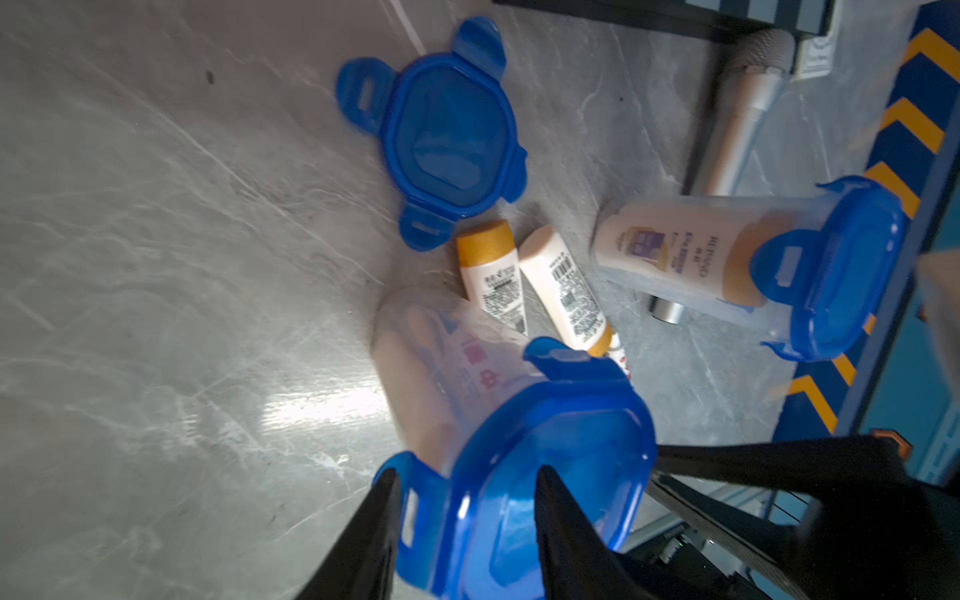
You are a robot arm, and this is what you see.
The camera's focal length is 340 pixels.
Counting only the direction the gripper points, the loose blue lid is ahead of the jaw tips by 15 cm.
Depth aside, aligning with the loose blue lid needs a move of 1 cm left and 8 cm up.
